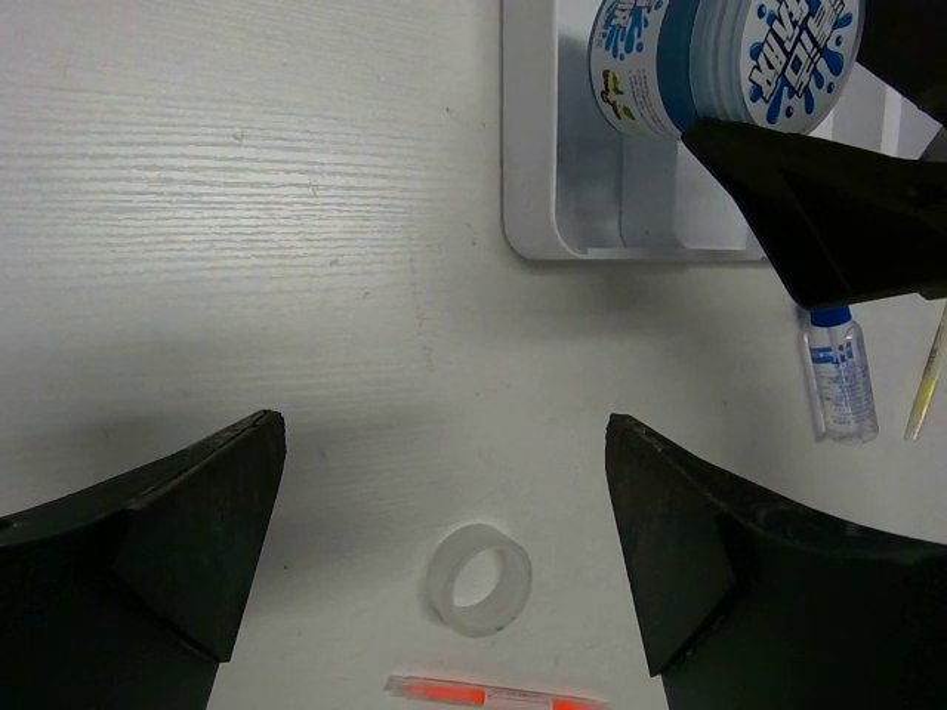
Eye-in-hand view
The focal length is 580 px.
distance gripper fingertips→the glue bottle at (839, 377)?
351 millimeters

